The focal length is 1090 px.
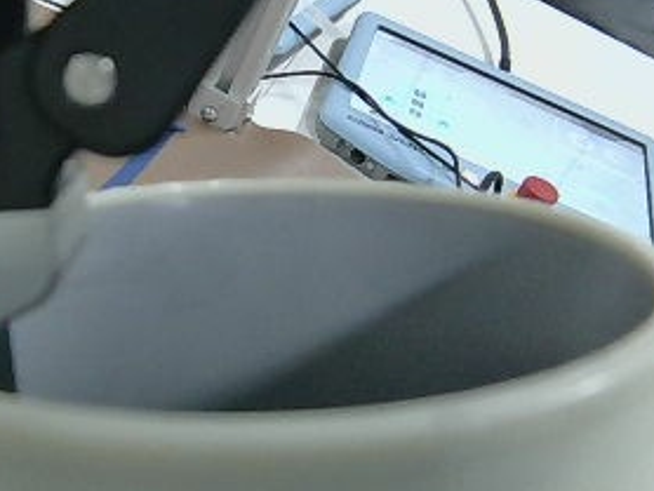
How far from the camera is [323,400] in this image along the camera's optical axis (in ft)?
0.59

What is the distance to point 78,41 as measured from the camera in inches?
4.18

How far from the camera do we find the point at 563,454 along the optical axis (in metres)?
0.10

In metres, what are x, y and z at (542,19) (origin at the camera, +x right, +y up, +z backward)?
(0.236, 0.251, -1.242)

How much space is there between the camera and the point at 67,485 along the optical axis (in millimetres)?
91

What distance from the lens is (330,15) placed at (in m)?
0.97

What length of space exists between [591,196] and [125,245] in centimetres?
79.3

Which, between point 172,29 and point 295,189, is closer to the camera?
point 172,29

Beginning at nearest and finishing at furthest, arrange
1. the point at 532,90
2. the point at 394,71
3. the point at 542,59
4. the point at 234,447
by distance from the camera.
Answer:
1. the point at 234,447
2. the point at 394,71
3. the point at 532,90
4. the point at 542,59

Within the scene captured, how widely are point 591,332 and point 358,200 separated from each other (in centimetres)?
4.0

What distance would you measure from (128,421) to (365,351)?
8.9 cm

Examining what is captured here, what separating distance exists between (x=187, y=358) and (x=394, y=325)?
0.03 metres

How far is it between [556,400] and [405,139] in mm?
771

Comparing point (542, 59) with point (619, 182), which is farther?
point (542, 59)

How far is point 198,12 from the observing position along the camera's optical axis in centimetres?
10.5

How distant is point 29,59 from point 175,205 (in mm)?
61

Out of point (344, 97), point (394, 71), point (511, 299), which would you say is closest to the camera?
point (511, 299)

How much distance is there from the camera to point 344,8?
996 mm

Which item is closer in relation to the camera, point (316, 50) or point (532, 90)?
point (316, 50)

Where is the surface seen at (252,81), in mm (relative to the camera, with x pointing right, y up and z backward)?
(-42, 93, -614)

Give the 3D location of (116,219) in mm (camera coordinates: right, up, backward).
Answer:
(-33, 4, -167)

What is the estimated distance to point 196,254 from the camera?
0.17 m

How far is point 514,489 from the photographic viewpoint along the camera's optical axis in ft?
0.32
